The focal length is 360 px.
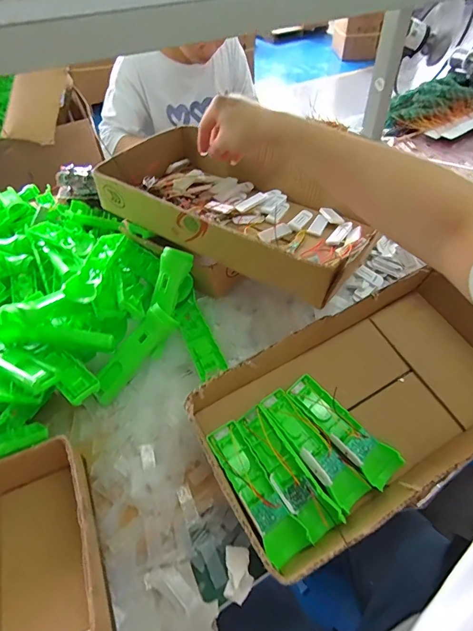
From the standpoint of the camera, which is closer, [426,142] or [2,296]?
[2,296]

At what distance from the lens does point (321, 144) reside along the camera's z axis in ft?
1.26

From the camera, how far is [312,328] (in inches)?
19.26

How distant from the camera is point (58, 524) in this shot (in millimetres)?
417

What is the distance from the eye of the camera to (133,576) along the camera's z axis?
40.3 centimetres

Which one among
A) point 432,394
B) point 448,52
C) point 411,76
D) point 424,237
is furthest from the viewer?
point 411,76

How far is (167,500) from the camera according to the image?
0.44m

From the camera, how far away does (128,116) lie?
3.429 feet

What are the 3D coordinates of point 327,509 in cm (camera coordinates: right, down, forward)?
(10.0, 21.5, 40.0)

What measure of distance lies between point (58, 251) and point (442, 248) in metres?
0.61

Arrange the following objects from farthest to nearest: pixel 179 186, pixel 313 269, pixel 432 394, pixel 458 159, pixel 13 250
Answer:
pixel 458 159 → pixel 13 250 → pixel 179 186 → pixel 432 394 → pixel 313 269

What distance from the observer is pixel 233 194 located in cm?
63.5

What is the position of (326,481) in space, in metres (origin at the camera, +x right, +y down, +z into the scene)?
(0.106, 0.196, 0.425)

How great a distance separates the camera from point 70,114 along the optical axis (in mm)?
1756

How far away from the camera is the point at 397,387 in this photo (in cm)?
51.6

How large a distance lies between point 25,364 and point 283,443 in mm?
353

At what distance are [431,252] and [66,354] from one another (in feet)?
1.54

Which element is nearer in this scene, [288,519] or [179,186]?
[288,519]

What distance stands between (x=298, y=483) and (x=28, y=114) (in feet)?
4.48

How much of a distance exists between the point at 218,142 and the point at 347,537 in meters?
0.48

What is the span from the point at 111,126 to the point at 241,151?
78.6cm

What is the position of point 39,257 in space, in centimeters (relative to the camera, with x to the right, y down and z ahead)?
(-36.9, -10.9, 67.7)

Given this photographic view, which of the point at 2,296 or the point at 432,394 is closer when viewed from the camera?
the point at 432,394
